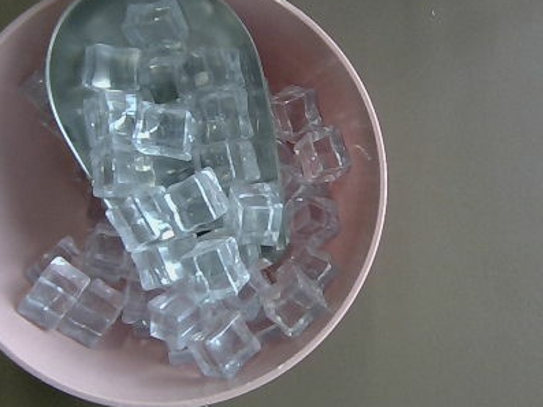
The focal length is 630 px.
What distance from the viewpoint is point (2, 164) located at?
1.056ft

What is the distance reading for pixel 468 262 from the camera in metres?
0.373

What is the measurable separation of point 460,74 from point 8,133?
25.8 cm

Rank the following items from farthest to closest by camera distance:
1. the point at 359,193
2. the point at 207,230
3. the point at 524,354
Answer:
the point at 524,354
the point at 359,193
the point at 207,230

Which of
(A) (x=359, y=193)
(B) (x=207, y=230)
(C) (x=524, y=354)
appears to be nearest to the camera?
(B) (x=207, y=230)

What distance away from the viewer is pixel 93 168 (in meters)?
0.298

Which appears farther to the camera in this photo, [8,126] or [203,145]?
[8,126]

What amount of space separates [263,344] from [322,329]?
3.9cm

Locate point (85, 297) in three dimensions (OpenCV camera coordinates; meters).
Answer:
(-0.090, 0.046, 0.317)

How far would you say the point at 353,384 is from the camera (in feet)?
1.204

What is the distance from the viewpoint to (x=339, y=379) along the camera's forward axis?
1.206 ft

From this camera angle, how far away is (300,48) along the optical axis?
1.021 ft

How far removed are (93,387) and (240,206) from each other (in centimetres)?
10.1

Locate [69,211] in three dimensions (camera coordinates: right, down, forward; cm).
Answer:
(-11.1, 0.4, 36.1)

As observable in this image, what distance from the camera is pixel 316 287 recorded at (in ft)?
0.995

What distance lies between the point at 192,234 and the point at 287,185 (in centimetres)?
6.4

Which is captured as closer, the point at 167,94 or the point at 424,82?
the point at 167,94

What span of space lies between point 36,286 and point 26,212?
46mm

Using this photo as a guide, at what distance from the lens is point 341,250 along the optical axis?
0.322 meters

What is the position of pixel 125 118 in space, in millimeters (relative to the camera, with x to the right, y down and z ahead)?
(-67, -40, 299)

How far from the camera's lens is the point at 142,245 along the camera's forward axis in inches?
11.64

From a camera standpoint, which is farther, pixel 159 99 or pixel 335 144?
pixel 335 144

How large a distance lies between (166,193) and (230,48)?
73 millimetres
